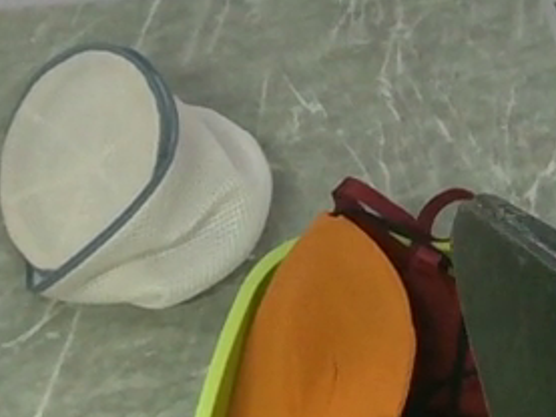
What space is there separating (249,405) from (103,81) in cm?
24.8

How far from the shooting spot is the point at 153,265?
1.832 feet

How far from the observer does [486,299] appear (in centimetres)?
13.3

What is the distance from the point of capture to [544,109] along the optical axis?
2.224 feet

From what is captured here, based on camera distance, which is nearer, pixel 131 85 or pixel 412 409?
pixel 412 409

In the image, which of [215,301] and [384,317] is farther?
[215,301]

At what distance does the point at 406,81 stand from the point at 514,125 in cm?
9.0

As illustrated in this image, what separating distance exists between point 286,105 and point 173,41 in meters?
0.119

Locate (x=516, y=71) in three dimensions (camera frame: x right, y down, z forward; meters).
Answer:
(0.190, -0.111, 0.699)

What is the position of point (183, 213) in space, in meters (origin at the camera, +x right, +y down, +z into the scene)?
(-0.061, 0.002, 0.555)

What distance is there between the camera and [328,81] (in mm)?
697

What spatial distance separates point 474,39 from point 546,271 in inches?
25.27

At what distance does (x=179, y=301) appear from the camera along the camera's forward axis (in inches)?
22.37

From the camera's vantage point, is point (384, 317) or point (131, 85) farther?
point (131, 85)

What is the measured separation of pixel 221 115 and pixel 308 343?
0.758ft

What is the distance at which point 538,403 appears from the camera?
11.3 centimetres

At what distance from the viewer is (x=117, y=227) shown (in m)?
0.532

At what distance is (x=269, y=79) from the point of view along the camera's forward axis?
2.296 feet

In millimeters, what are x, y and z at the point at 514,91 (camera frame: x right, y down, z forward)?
(185, -93, 689)

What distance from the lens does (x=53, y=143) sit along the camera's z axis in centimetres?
61.8

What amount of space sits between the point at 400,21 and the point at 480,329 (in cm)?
62.4
